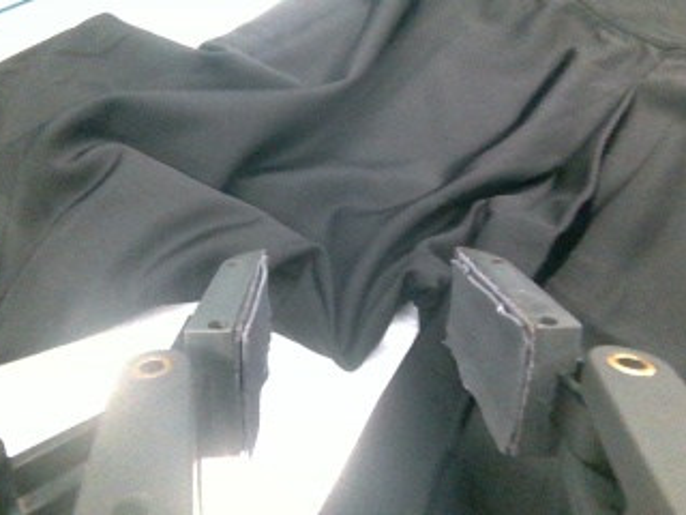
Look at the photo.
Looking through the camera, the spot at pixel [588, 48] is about 0.21 m away.
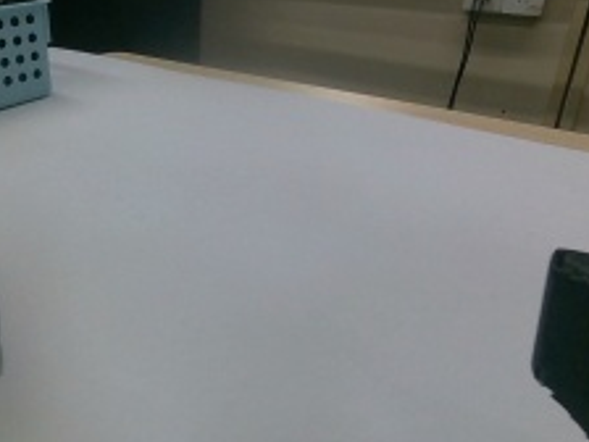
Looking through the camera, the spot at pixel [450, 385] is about 0.21 m away.
